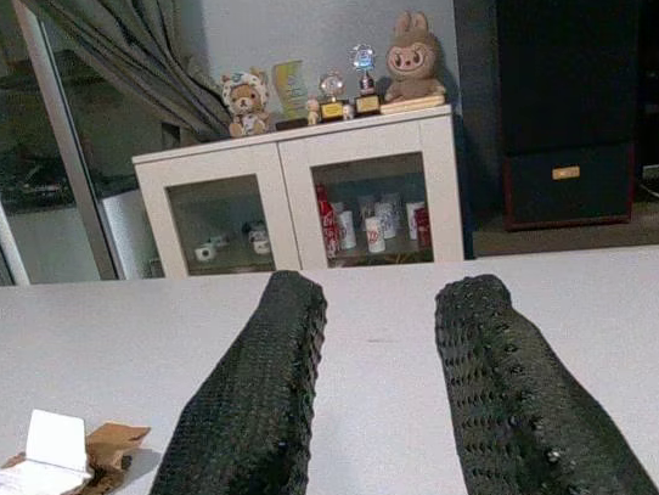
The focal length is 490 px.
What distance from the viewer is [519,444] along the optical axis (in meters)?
0.062

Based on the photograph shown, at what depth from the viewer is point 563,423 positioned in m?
0.060

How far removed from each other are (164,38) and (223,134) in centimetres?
28.4

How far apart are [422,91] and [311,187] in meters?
0.386

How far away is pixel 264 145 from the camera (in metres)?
1.074

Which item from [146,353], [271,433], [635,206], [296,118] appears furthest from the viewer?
[296,118]

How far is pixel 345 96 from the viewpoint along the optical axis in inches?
51.29

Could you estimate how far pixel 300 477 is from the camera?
6.6cm

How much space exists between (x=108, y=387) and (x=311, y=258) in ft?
2.314

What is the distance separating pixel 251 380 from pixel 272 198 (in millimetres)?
1054

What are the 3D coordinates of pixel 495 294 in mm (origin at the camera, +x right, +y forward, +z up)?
(30, 88, -9)

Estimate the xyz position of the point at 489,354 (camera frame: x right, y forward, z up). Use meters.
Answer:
(0.024, 0.073, -0.016)

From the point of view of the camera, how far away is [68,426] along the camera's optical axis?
0.999 feet

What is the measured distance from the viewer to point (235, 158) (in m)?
1.101

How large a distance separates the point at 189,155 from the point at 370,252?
465 mm

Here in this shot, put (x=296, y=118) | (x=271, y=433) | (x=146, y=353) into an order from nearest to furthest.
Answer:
(x=271, y=433) → (x=146, y=353) → (x=296, y=118)

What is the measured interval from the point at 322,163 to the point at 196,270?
440mm

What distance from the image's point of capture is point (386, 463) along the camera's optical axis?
28.5 centimetres

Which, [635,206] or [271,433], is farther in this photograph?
[635,206]

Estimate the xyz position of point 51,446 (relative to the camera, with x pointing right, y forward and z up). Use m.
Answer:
(-0.169, 0.304, -0.122)

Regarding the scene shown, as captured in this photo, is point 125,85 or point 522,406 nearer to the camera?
point 522,406

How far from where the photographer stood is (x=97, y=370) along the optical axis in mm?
490

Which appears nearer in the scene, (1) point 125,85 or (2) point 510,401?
(2) point 510,401
